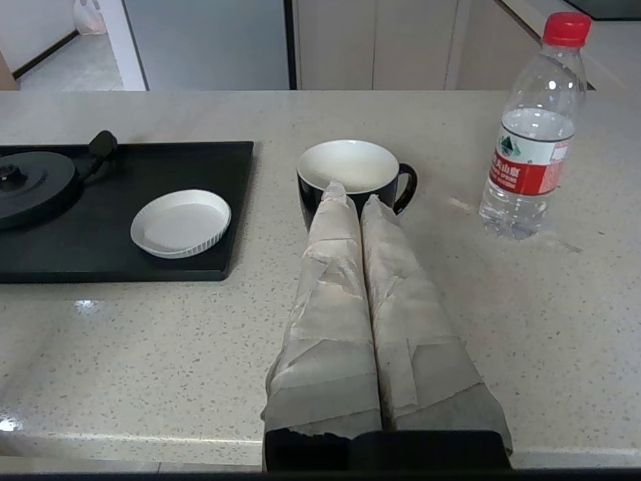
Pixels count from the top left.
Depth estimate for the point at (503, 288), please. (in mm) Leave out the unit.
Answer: 403
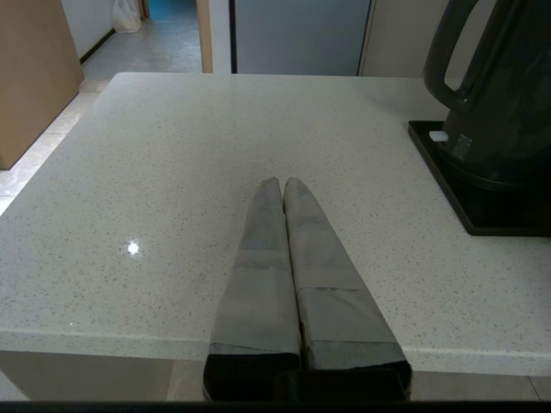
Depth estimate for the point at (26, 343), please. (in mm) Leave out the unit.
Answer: 328
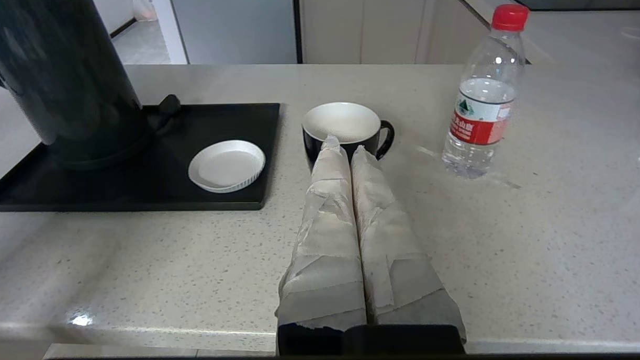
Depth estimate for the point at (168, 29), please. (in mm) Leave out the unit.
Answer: 1821
